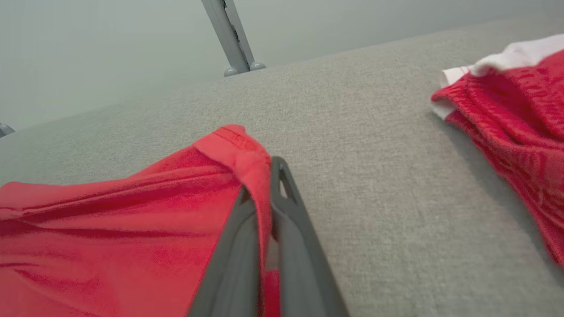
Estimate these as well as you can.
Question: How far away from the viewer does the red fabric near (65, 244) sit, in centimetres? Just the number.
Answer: 16.4

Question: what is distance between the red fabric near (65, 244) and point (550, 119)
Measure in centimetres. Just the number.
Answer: 27.6

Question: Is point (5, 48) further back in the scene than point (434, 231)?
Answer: Yes.

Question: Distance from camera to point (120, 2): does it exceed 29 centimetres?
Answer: Yes.

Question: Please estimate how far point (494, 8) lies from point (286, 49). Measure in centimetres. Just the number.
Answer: 40.5

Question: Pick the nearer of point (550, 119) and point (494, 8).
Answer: point (550, 119)

